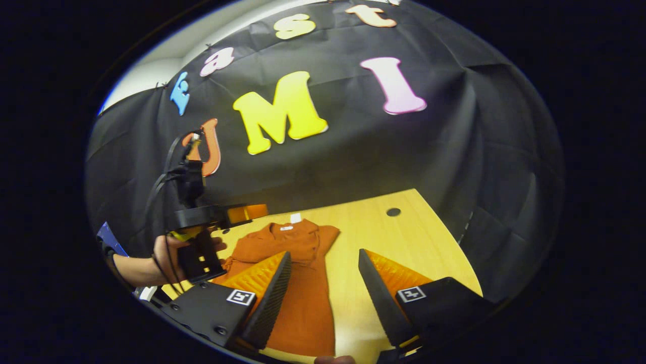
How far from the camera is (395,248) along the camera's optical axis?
0.386 m

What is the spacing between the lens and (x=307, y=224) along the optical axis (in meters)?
0.602

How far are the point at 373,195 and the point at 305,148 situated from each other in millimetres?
369

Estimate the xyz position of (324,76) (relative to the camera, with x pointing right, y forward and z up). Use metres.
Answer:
(0.002, 0.492, 0.481)

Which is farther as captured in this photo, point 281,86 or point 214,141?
point 214,141

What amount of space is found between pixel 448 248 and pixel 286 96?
2.582ft

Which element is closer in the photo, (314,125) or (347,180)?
(314,125)

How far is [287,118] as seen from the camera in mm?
570

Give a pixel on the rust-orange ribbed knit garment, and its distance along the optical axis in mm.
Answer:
(298, 283), 358 mm

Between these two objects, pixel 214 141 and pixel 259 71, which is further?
pixel 214 141

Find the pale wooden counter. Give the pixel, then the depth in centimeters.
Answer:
[404,237], 41.4 centimeters

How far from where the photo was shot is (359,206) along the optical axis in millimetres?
661

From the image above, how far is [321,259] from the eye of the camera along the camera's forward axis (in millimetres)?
424

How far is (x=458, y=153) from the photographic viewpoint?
1.744 feet

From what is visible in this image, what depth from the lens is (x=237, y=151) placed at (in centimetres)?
65.7

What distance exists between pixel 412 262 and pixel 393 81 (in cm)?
69.2

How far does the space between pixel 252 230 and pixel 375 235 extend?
56.7 cm

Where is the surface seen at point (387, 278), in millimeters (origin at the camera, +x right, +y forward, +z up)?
(44, 90, -72)

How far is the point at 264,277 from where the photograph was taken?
3.80 inches
